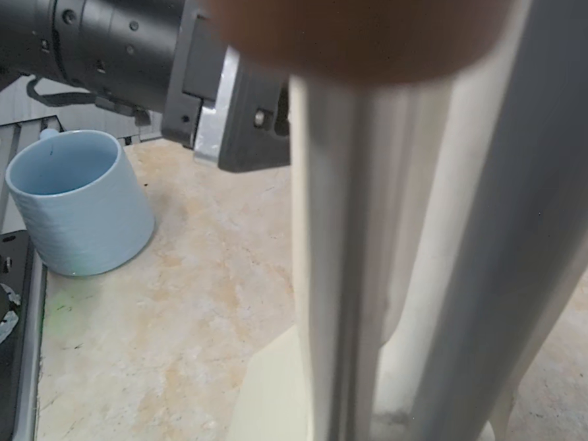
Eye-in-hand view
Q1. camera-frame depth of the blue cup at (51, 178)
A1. approximately 39.9 cm

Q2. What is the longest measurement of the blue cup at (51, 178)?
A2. approximately 12.7 cm

